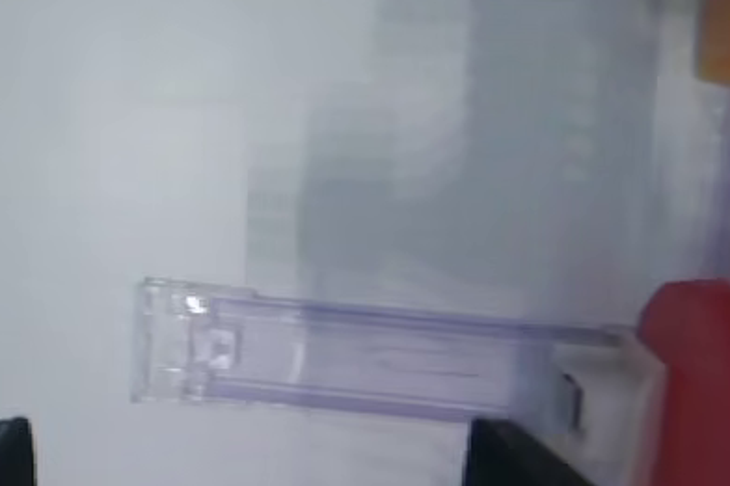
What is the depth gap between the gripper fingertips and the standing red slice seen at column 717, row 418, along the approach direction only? 7 centimetres more.
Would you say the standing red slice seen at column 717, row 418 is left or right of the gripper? Right, no doubt.
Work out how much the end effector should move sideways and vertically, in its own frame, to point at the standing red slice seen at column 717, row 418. It's 10 centimetres right and 4 centimetres down.
